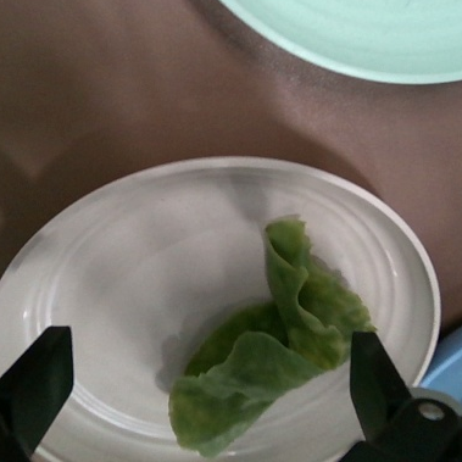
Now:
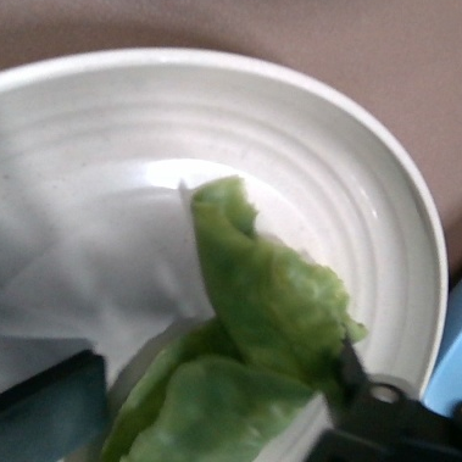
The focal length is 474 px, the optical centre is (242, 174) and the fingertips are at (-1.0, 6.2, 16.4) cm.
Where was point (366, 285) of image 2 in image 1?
[385, 304]
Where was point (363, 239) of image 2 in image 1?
[387, 273]
